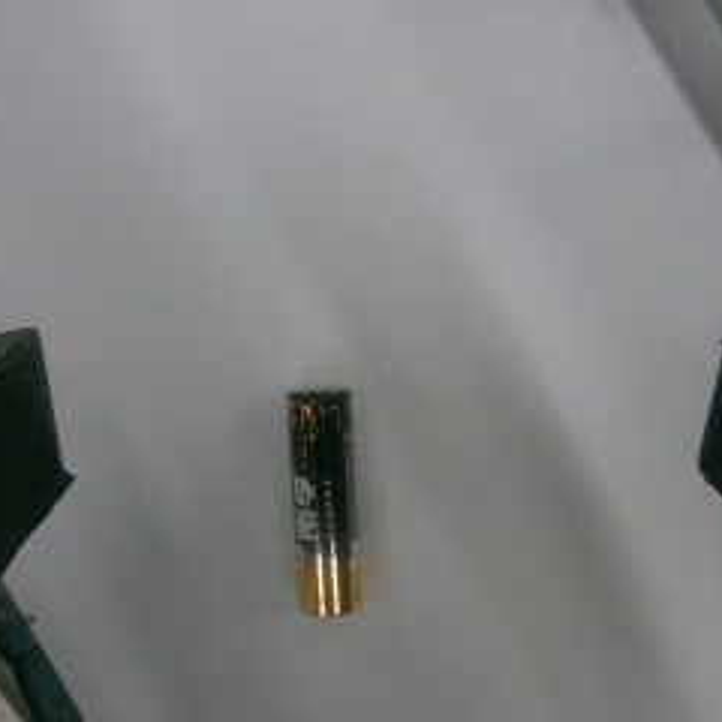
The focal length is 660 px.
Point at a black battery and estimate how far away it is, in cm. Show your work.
Location: (323, 503)
Edges: (318, 393), (330, 615)
Size in the image = sqrt((330 - 318)**2 + (615 - 393)**2) = 222 px
Real size ~ 4.8 cm
Distance = focal length * real size / size in the image = 660 * 4.8 / 222 = 14.3 cm
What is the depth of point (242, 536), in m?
0.154
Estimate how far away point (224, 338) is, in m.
0.152
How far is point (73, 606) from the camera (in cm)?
15.7
